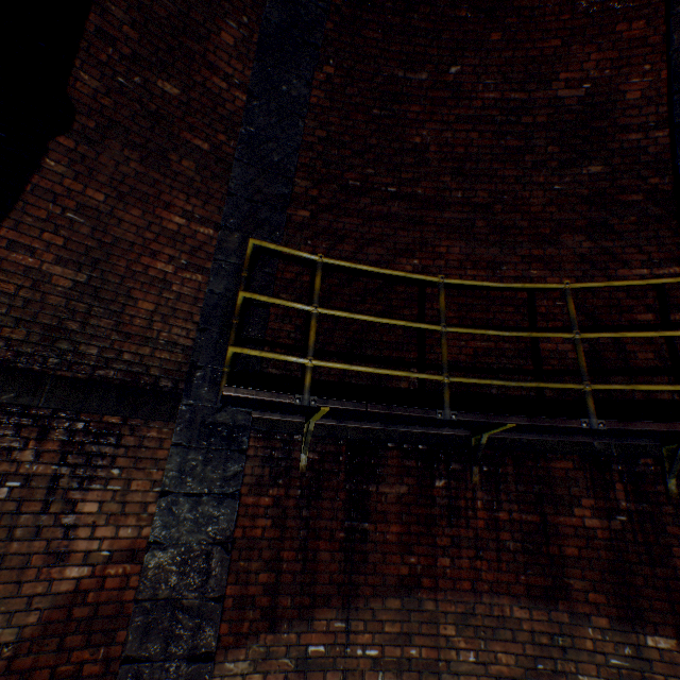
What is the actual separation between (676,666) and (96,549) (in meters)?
5.06

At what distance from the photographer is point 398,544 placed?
3.45 m

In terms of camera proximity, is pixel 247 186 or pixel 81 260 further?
pixel 247 186

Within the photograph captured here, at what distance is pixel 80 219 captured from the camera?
3.24m

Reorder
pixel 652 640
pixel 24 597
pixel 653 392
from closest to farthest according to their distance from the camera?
pixel 24 597 < pixel 652 640 < pixel 653 392

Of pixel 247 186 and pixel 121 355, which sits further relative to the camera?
pixel 247 186

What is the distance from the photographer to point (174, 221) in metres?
3.63

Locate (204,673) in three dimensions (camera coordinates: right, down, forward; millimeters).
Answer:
(-1061, 2610, 2664)

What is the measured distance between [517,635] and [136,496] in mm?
3745

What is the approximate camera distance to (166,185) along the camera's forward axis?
3617mm

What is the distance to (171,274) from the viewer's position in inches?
141

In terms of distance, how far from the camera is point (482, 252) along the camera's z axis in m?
4.35

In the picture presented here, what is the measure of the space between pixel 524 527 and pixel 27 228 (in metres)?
5.55

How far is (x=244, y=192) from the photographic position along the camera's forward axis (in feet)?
12.4

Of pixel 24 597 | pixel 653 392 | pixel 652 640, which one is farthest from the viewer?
pixel 653 392

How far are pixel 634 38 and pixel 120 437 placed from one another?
22.8ft

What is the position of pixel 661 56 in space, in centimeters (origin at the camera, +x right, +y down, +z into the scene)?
(364, -321, 385)

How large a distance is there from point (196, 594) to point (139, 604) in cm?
41

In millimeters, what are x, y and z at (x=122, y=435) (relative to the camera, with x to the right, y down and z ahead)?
(-1973, 864, 3088)

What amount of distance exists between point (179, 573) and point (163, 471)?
84 cm

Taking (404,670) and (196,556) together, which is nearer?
(196,556)

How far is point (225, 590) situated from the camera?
3.03 m

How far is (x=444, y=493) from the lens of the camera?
3.65 m
